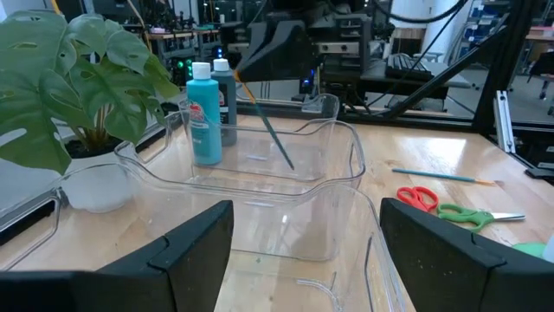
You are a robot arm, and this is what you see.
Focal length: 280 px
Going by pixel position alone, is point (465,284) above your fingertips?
Nope
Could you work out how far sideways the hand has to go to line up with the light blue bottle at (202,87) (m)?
0.126 metres left
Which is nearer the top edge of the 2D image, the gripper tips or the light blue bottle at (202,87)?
The light blue bottle at (202,87)
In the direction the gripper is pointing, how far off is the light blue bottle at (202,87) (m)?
Around 0.336 metres
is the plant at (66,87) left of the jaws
Yep
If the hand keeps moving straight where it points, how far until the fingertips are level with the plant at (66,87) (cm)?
Around 14.1 centimetres
